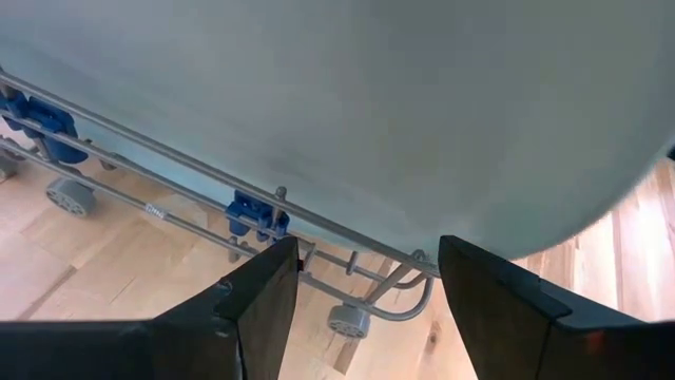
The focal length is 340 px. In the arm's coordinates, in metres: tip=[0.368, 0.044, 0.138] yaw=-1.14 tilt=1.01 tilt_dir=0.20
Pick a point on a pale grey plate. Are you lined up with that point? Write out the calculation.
Pale grey plate: at (348, 95)
Spot straight below the gripper: (283, 344)
Error right in the picture ≈ -0.018 m, after correcting for the viewing angle (in raw pixels, the point is right of the landing spot)
Error up in the picture ≈ 0.032 m
Picture right, in the arm's axes = (cos(yaw), sin(yaw)) = (cos(-1.14), sin(-1.14)) = (0.418, -0.909)
Picture up, in the arm's axes = (-sin(yaw), cos(yaw)) = (0.909, 0.418)
Move = error right × picture right + error up × picture up = -0.018 × (0.418, -0.909) + 0.032 × (0.909, 0.418) = (0.022, 0.030) m
Target = tip + move = (0.368, 0.044) + (0.022, 0.030) = (0.390, 0.074) m
Length of the move = √(0.022² + 0.030²) = 0.037 m
Lined up (within 0.02 m)? 0.037 ≥ 0.02, so no
